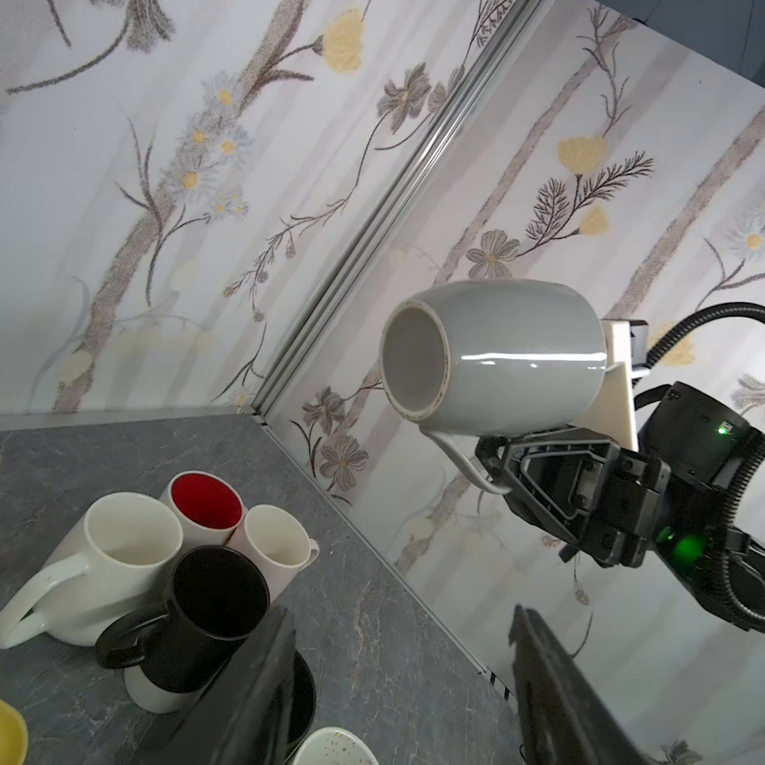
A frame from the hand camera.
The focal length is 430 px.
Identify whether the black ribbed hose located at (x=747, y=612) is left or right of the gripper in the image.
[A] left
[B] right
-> [B] right
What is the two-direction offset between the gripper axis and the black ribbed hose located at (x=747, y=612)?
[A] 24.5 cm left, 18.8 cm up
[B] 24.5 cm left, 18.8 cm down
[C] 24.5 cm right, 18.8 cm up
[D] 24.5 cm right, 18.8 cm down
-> [D] 24.5 cm right, 18.8 cm down
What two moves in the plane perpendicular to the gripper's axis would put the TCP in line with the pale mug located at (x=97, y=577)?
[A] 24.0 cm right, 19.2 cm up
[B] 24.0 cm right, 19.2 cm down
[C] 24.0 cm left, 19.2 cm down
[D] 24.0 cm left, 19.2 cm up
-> [C] 24.0 cm left, 19.2 cm down
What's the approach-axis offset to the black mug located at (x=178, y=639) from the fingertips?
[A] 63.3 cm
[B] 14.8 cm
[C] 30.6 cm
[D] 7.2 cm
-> [B] 14.8 cm
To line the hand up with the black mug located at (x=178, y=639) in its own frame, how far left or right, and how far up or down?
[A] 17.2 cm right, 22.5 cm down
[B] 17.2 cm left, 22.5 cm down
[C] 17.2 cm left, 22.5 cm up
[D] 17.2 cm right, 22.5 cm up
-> [B] 17.2 cm left, 22.5 cm down
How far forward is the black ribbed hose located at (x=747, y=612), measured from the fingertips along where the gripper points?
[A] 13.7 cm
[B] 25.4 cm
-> [A] 13.7 cm
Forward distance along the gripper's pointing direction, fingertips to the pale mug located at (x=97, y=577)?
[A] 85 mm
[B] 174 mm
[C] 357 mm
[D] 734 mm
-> [B] 174 mm
